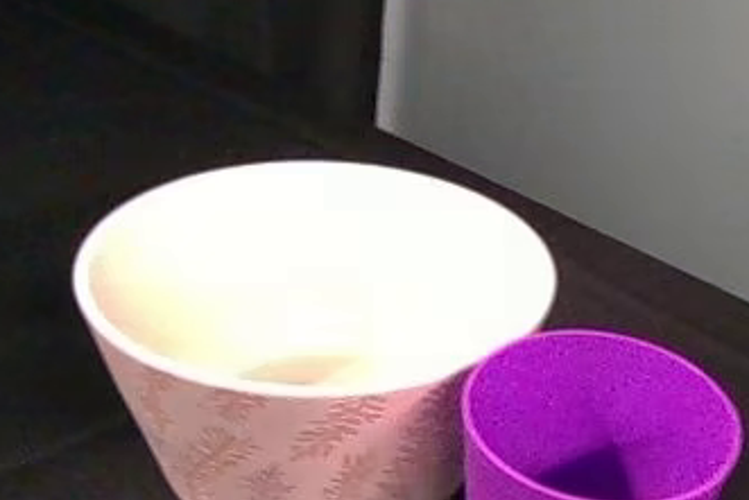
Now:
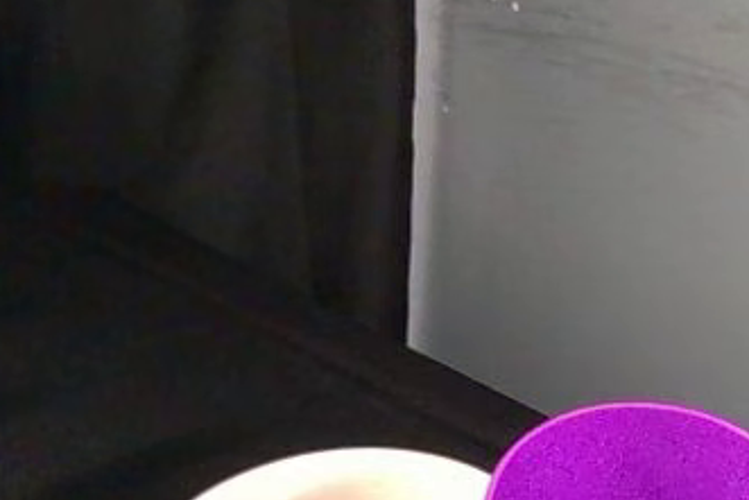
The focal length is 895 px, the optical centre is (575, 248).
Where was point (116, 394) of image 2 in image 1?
[68, 146]
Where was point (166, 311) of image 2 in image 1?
[122, 77]
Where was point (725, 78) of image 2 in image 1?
out of view
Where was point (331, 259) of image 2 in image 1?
[296, 72]
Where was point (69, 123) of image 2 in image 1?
out of view
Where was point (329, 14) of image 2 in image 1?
out of view
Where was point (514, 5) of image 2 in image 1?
out of view
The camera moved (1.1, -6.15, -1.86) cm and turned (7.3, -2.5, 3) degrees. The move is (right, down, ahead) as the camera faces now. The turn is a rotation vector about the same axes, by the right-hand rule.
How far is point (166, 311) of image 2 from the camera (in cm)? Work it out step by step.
Same point in image 1: (122, 77)
Lens distortion: small
Corrected for the turn = (122, 77) rotated by (-7.3, 2.5, -3) degrees = (171, 217)
Disparity in y = 217 − 311 = -94 px
Pixels from centre = 217 − 248 = -31 px
Depth = (focal length × move down − pixels from centre × move ahead) ÷ disparity = (895 × (-6.15) − (-31) × (-1.86)) ÷ (-94) = (-5504.25 − 57.66) ÷ (-94) = -5561.91 ÷ (-94) = 59.2 cm
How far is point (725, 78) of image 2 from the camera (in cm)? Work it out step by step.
Same point in image 1: out of view, so can't triangulate
Estimated depth ≈ 73.6 cm
